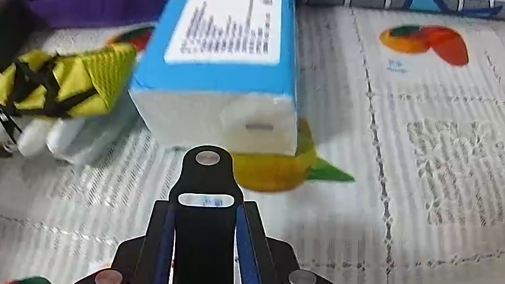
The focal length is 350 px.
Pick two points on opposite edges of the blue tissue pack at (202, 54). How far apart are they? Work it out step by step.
Real span ~ 8.7 cm
Opposite edges: (143, 54), (295, 54)
Span in the image = 295 - 143 = 152 px
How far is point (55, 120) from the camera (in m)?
0.215
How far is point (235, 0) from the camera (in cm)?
22.1
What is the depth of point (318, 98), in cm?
23.0
